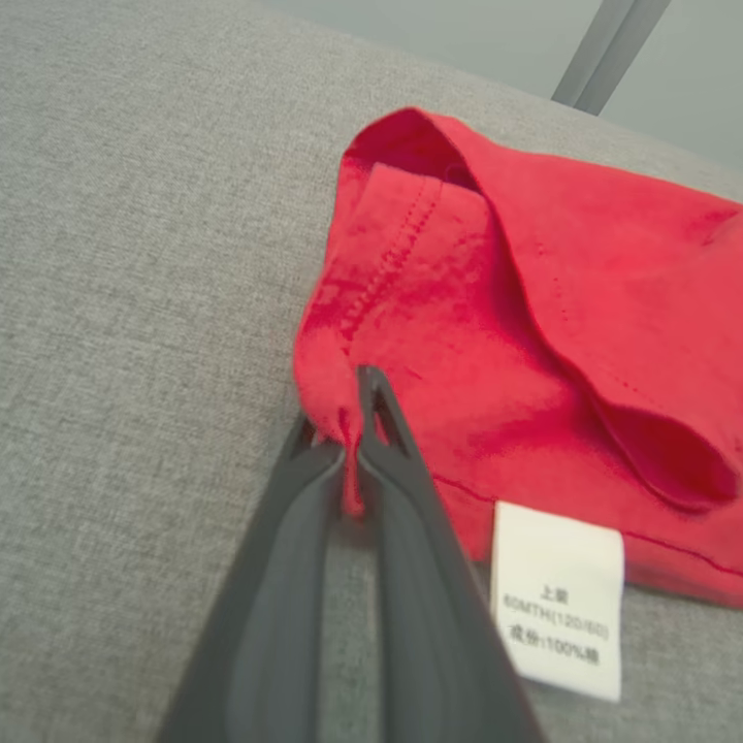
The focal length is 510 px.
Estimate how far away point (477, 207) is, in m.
0.13
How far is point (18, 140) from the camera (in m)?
0.16
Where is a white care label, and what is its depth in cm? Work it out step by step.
Location: (558, 599)
Edge pixels: (554, 686), (558, 515)
Size in the image = sqrt((558 - 554)^2 + (686 - 515)^2) = 171 px
Real size ≈ 3.2 cm
Depth = focal length * real size / size in the image = 510 * 3.2 / 171 = 9.5 cm
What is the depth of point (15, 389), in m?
0.11
